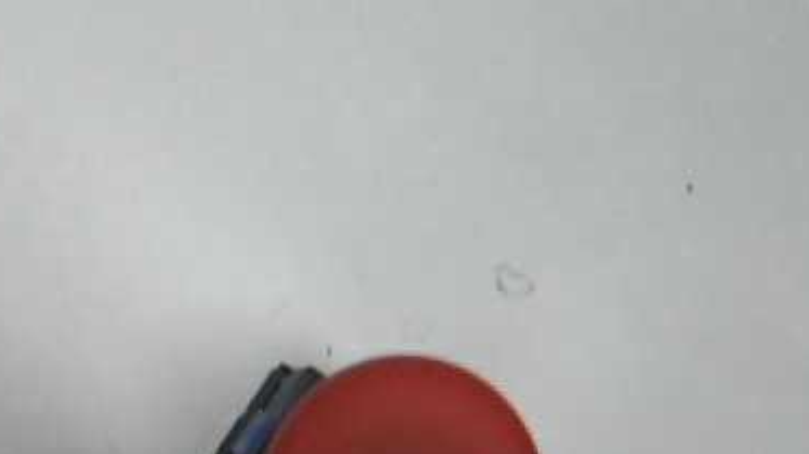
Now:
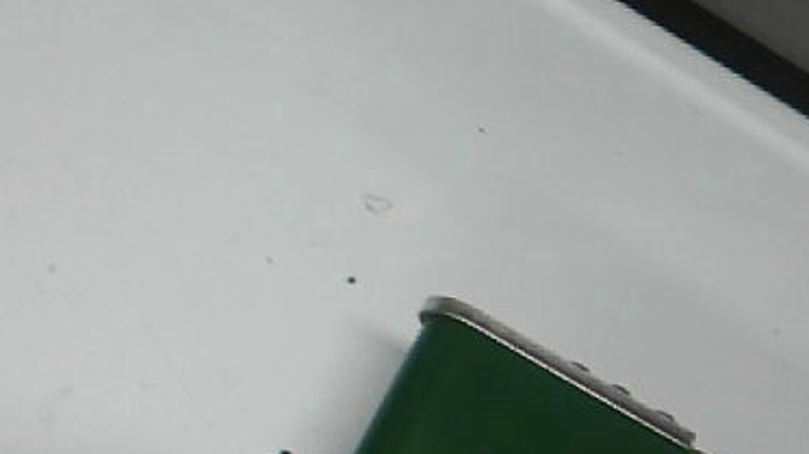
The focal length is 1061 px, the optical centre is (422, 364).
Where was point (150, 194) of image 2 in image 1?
[154, 208]
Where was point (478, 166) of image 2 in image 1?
[675, 245]
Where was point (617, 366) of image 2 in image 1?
out of view
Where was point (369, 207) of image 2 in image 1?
[500, 286]
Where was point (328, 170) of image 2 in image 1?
[447, 215]
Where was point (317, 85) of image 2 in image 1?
[454, 73]
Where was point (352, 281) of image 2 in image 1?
hidden
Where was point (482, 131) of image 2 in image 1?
[690, 191]
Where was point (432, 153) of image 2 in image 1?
[610, 213]
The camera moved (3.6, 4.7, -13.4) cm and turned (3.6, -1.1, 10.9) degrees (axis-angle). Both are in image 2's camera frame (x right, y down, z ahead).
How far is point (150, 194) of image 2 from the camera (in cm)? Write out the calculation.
In image 1: (154, 208)
Lens distortion: small
With the camera's turn undone = (154, 208) rotated by (-3.6, 1.1, -10.9) degrees = (159, 327)
Disparity in y = 327 − 194 = 133 px
Pixels from centre = 327 − 364 = -37 px
Depth = (focal length × move down − pixels from centre × move ahead) ÷ disparity = (1061 × 4.7 − (-37) × (-13.4)) ÷ 133 = (4986.7 − 495.8) ÷ 133 = 4490.9 ÷ 133 = 33.8 cm
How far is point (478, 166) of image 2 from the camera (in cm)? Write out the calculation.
In image 1: (675, 245)
Lens distortion: small
With the camera's turn undone = (675, 245) rotated by (-3.6, 1.1, -10.9) degrees = (674, 264)
Disparity in x = 674 − 478 = 196 px
Pixels from centre = 674 − 422 = 252 px
Depth = (focal length × move right − pixels from centre × move ahead) ÷ disparity = (1061 × 3.6 − 252 × (-13.4)) ÷ 196 = (3819.6 − (-3376.8)) ÷ 196 = 7196.4 ÷ 196 = 36.7 cm
